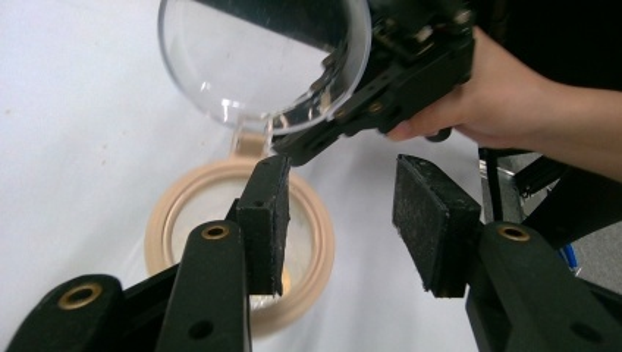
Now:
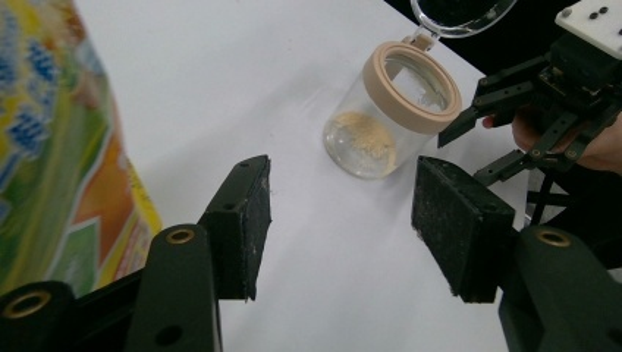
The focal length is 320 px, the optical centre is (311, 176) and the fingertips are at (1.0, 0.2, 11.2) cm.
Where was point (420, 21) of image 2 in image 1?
[232, 123]
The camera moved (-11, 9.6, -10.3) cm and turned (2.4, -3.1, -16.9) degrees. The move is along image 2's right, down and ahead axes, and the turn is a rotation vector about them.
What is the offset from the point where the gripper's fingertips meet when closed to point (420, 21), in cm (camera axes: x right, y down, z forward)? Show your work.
Match in image 1: (232, 123)
Lens distortion: small
With the camera's turn undone = (232, 123) rotated by (-2.4, 3.1, 16.9) degrees = (267, 119)
Shift in x = 267 - 420 = -153 px
Pixels from centre = 267 - 311 = -44 px
Depth = (focal length * move right - pixels from centre * move ahead) / shift = (320 * (-11) - (-44) * (-10.3)) / (-153) = (-3520 - 453.2) / (-153) = -3973.2 / (-153) = 26.0 cm
Right of the camera ~ 8.9 cm
Down from the camera ~ -12.7 cm
From the fingertips = (right, down, depth) - fingertips = (8.9, -12.7, 26.0) - (1.0, 0.2, 11.2) = (7.9, -12.9, 14.8) cm
Between the fingers? no
